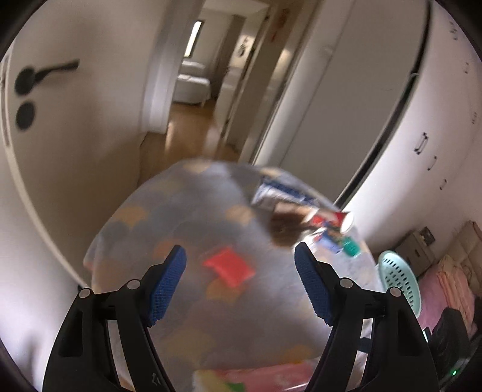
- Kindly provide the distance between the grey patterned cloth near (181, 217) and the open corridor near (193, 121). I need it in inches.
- 107.4 in.
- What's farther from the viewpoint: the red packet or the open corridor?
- The open corridor.
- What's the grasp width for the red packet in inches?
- 2.4 in.
